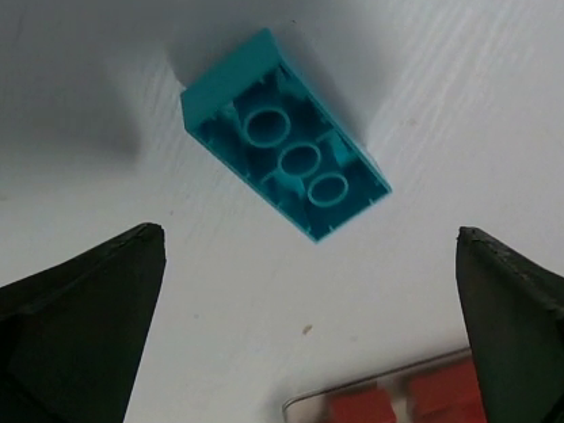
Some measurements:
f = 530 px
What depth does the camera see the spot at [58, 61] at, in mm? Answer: It's about 145 mm away.
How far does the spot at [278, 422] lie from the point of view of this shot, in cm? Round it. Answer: 31 cm, roughly.
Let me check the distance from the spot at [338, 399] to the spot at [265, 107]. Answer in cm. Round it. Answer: ~20 cm
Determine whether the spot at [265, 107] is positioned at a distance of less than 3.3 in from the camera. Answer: no
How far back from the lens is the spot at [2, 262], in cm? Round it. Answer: Maybe 19 cm.
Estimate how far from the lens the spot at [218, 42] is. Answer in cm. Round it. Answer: Close to 15 cm.
